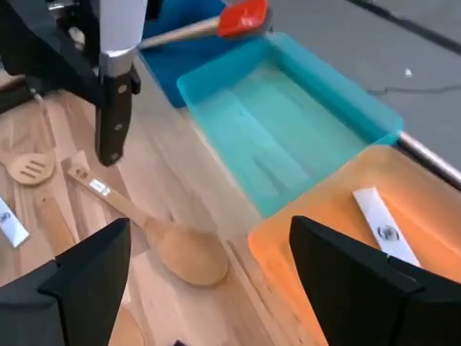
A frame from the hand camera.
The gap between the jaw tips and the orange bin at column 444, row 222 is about 332 mm.
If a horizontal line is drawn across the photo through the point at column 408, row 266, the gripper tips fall above it.
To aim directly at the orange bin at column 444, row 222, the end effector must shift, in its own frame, down.
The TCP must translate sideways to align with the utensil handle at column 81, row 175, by 178 mm to the left.
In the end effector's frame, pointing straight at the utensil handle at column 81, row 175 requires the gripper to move down.
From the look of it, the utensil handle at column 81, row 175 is 497 mm from the camera.
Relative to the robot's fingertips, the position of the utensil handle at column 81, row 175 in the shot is higher.
